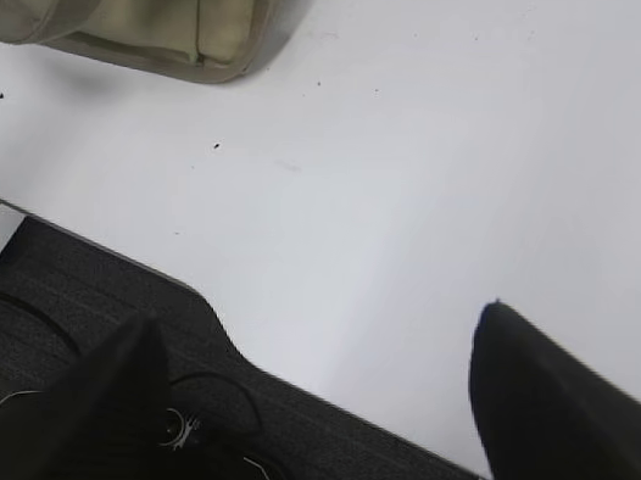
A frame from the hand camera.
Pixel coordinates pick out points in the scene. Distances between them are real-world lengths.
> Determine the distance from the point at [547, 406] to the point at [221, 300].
about 26.3 centimeters
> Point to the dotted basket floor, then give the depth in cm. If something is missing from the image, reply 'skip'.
skip
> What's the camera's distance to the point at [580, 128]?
about 35.7 centimeters
